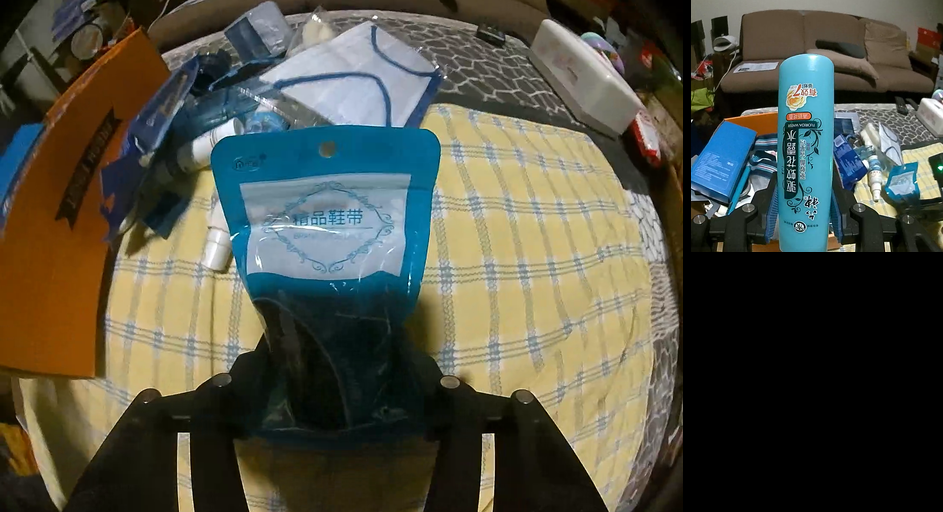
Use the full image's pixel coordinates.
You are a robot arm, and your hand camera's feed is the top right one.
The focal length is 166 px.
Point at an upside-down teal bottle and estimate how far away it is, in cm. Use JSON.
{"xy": [805, 133], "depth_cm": 9.3}
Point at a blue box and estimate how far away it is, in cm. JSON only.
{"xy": [721, 160], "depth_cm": 24.7}
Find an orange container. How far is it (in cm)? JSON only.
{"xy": [761, 119], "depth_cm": 39.1}
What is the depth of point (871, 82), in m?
1.073
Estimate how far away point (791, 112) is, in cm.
9.6
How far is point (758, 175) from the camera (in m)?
0.252
